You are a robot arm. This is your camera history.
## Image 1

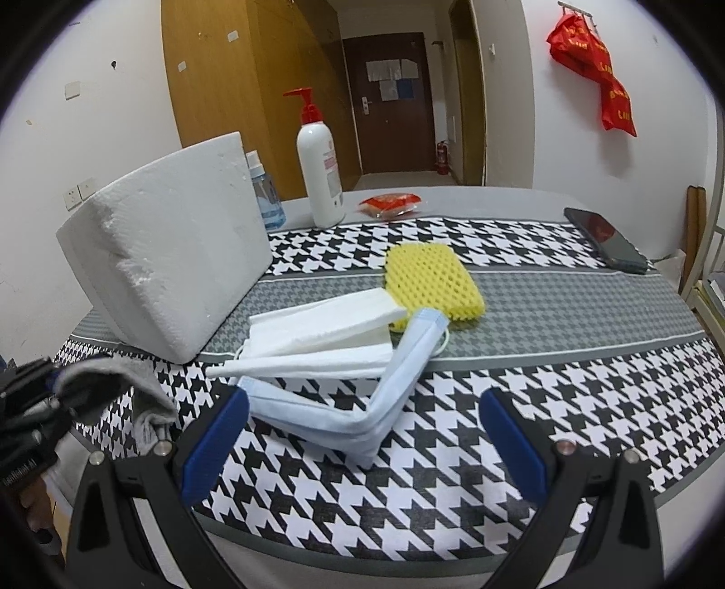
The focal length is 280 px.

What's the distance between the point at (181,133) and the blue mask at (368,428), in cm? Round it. 181
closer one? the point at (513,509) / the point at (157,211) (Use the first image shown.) point at (513,509)
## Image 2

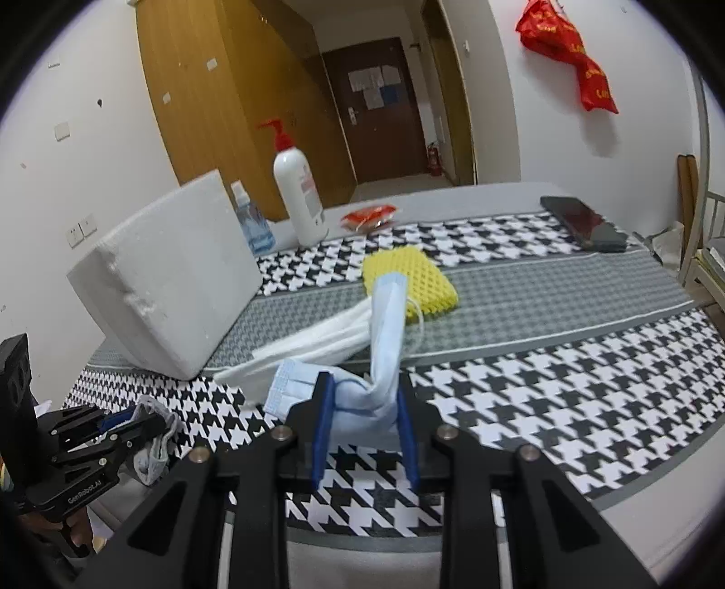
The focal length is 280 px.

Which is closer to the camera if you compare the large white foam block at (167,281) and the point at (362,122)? large white foam block at (167,281)
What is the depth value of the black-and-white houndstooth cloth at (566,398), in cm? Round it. 14
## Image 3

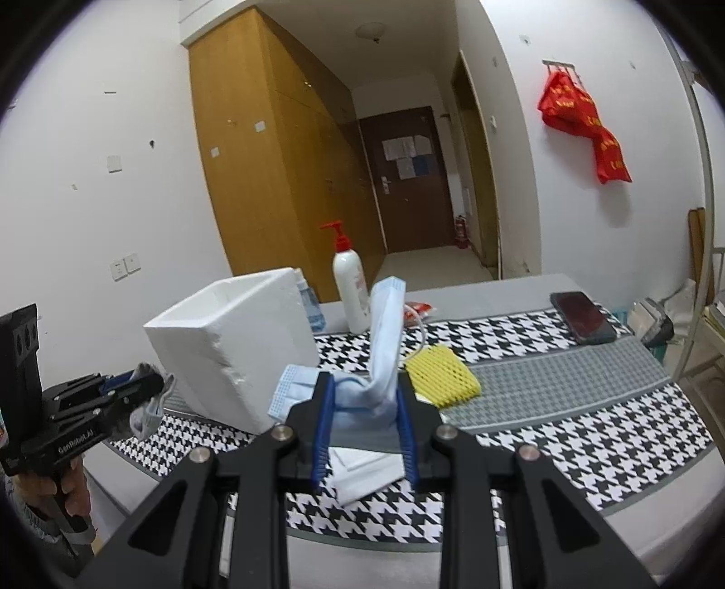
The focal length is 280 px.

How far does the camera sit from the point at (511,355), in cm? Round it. 34
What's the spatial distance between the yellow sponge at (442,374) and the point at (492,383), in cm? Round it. 7
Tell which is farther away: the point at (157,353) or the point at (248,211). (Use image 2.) point at (248,211)
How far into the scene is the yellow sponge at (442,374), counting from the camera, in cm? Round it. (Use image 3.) 32
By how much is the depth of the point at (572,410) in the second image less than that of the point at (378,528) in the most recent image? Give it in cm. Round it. 5
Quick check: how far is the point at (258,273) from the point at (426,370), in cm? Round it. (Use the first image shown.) 21
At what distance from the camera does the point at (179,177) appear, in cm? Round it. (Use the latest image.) 123
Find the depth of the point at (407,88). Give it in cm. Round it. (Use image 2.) 271
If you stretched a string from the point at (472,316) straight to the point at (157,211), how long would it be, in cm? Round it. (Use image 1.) 25
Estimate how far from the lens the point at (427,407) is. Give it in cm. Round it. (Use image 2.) 9
